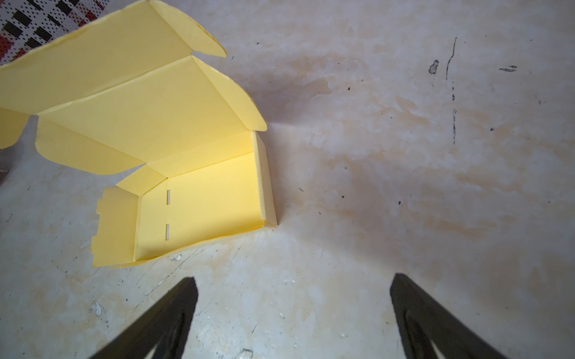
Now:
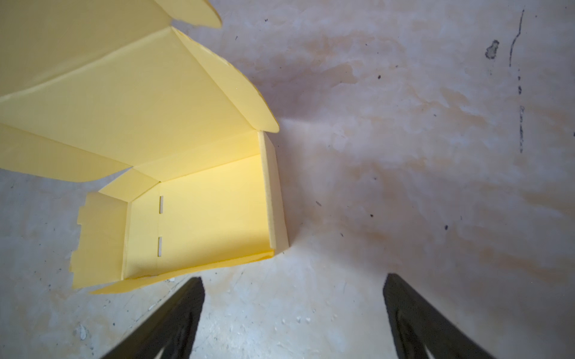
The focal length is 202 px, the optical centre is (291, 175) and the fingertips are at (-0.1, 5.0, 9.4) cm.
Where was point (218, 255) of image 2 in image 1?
[218, 233]
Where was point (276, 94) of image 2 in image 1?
[266, 103]
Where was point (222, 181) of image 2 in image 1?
[221, 175]
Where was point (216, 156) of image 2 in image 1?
[216, 153]
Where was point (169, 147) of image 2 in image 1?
[178, 145]
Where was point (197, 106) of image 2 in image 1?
[204, 111]
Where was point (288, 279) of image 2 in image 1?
[277, 251]
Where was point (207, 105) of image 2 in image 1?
[211, 111]
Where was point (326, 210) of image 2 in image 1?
[307, 195]
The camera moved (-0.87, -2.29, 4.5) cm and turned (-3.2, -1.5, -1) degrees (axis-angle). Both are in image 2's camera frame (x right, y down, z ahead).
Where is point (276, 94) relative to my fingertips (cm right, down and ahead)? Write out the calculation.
Same point in image 1: (266, 103)
Lens distortion: small
With the camera's turn undone = (266, 103) rotated by (3.2, 1.5, 1) degrees = (272, 90)
Disparity in x = 272 - 276 = -4 px, too small to triangulate
Depth ~ 24.4 cm
Right of the camera ~ -1.8 cm
Down from the camera ~ -9.1 cm
Offset = (right, down, depth) - fingertips = (-1.8, -9.1, 24.4) - (-0.1, 5.0, 9.4) = (-1.7, -14.1, 15.0) cm
If I closed now, would that point be between the fingertips? no
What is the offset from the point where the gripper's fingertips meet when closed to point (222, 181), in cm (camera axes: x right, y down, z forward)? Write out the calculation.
Same point in image 1: (221, 175)
Lens distortion: small
With the camera's turn undone = (221, 175) rotated by (3.2, 1.5, 1) degrees = (227, 163)
Disparity in y = 163 - 181 = -18 px
Pixels from centre = 163 - 175 = -12 px
Depth = (focal length * move down - pixels from centre * move ahead) / disparity = (202 * (-2.29) - (-12) * 4.5) / (-18) = (-462.58 - (-54)) / (-18) = -408.58 / (-18) = 22.7 cm
Right of the camera = (x - centre x) * depth / focal length = (222 - 291) * 22.7 / 202 = -7.8 cm
Down from the camera = (y - centre y) * depth / focal length = (181 - 175) * 22.7 / 202 = 0.7 cm
Offset = (right, down, depth) - fingertips = (-7.8, 0.7, 22.7) - (-0.1, 5.0, 9.4) = (-7.7, -4.3, 13.3) cm
If I closed now, would that point be between the fingertips? no
